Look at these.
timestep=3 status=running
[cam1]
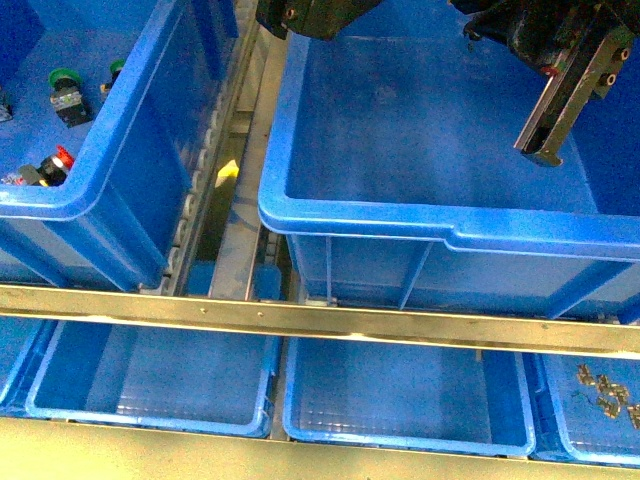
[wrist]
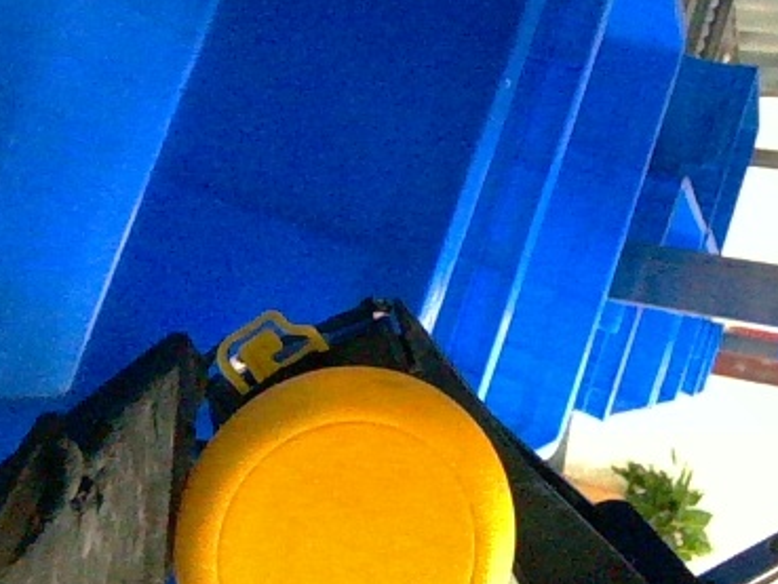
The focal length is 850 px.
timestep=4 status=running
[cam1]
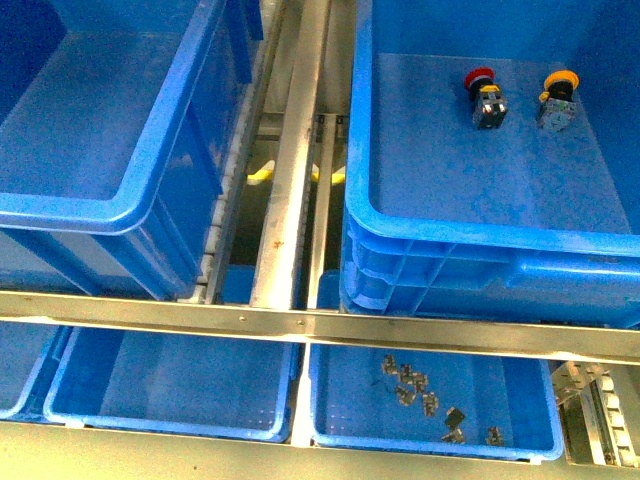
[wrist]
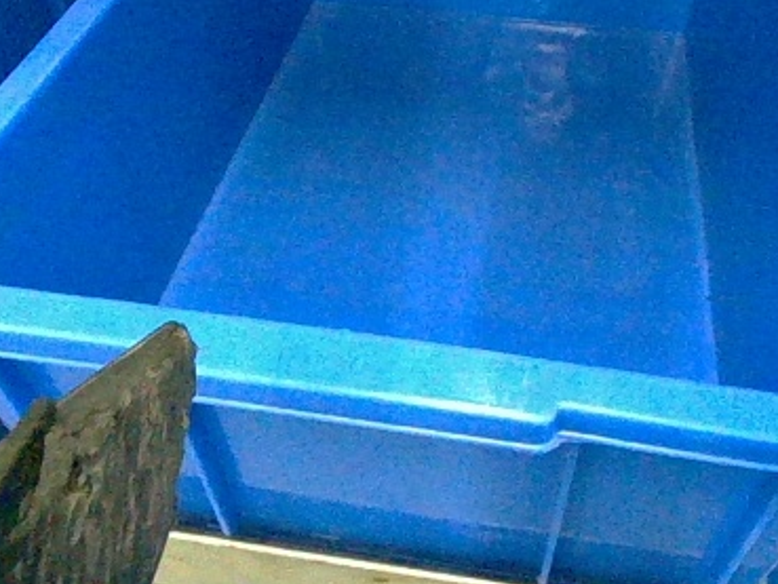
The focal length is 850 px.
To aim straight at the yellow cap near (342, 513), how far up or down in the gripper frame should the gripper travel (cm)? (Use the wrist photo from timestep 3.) down: 1.5 centimetres
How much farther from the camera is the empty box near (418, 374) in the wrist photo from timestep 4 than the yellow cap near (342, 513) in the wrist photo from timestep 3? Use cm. 14.0 centimetres
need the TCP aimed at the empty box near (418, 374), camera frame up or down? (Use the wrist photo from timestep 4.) down
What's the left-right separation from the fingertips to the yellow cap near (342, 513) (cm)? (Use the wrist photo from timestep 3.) left: 2.2 centimetres
